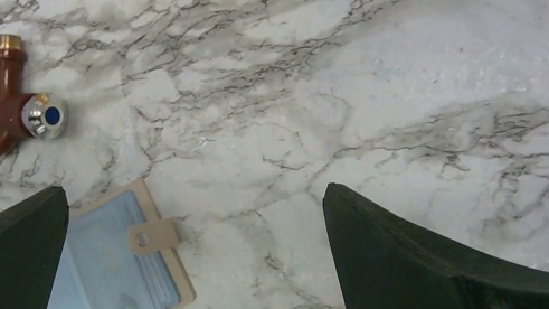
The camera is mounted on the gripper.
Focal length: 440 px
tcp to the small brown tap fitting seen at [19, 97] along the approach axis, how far About 17.6 centimeters, forward only.
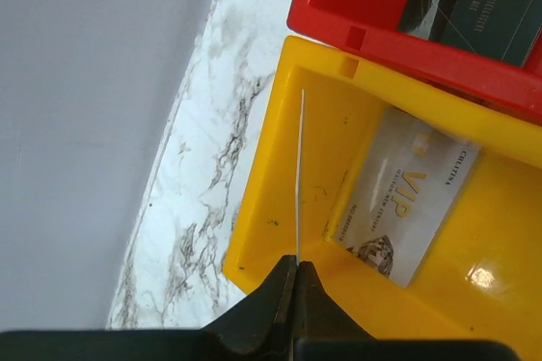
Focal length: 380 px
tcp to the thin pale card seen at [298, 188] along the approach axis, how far About 5.5 centimeters, forward only.
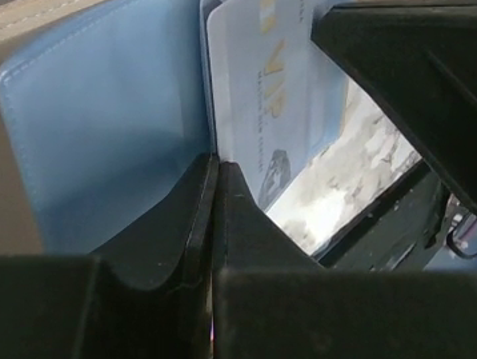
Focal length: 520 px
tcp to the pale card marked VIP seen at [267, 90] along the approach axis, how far About 2.2 centimeters, forward only.
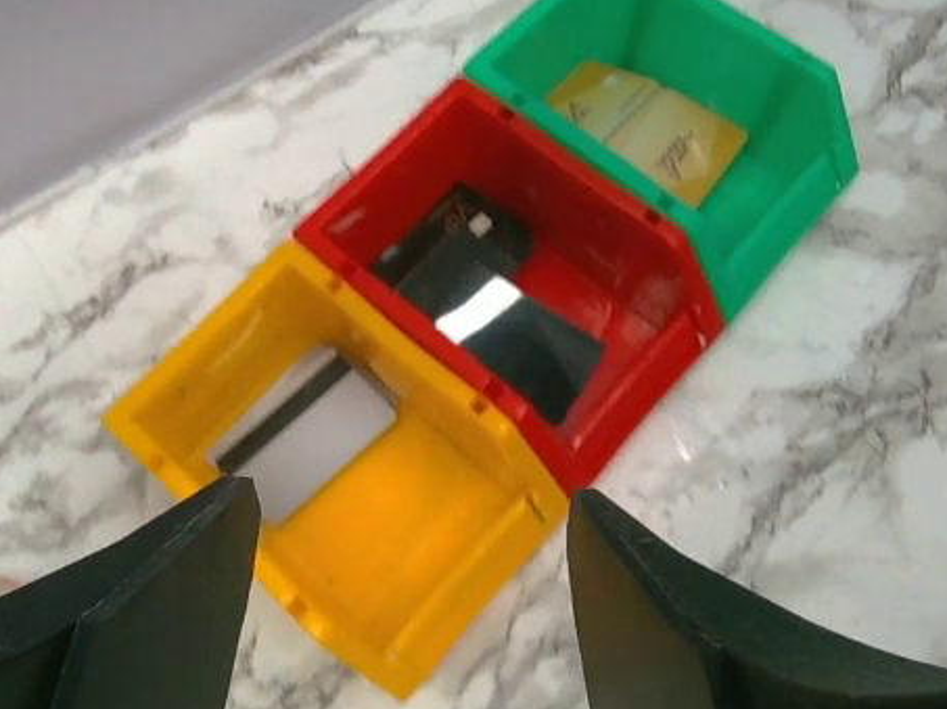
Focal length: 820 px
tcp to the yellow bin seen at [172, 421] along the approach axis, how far About 16.1 centimeters, forward only.
